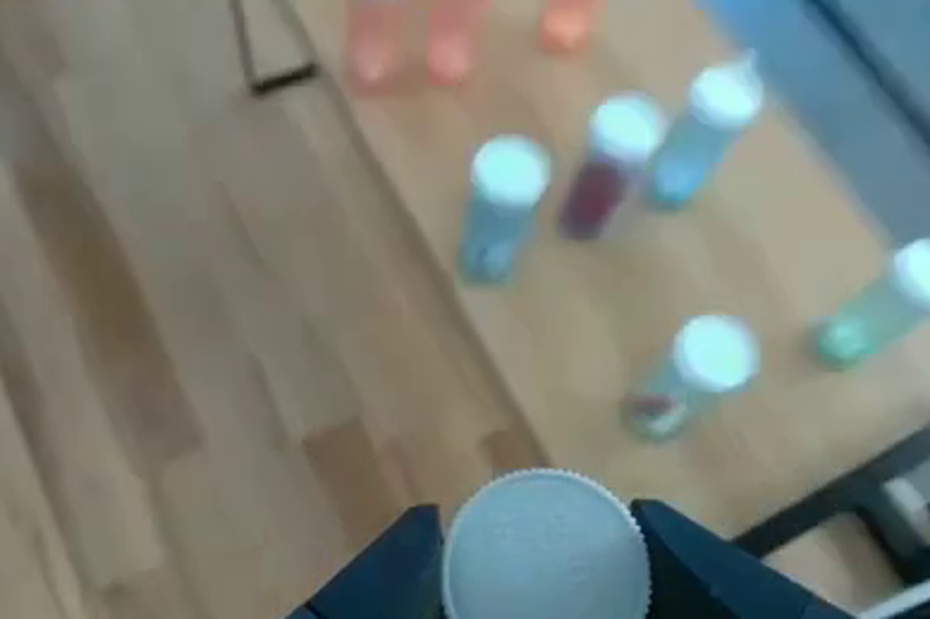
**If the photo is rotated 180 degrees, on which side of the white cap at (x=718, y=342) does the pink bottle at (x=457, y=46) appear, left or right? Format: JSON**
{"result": "right"}

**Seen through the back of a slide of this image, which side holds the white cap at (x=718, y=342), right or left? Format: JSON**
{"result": "left"}

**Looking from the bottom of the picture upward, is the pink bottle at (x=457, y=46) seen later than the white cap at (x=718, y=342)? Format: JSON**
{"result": "yes"}

